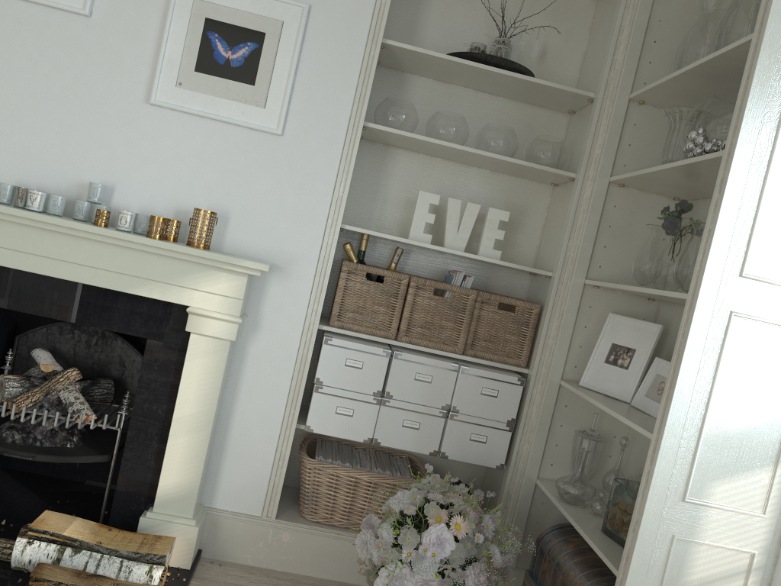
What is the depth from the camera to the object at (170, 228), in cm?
248.8
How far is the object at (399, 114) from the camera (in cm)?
277.8
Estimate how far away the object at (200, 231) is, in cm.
247.5
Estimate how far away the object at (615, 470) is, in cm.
255.0
